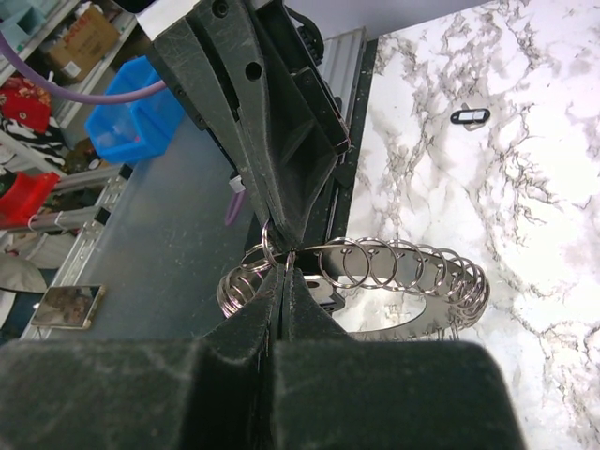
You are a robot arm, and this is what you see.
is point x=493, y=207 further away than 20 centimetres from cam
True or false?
True.
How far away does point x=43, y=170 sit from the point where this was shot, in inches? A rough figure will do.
About 70 inches.
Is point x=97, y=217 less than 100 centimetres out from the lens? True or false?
True.
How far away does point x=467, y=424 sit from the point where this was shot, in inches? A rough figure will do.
About 1 inch.
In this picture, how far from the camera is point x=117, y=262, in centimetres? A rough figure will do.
About 67 centimetres.
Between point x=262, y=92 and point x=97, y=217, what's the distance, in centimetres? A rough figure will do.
About 71 centimetres.
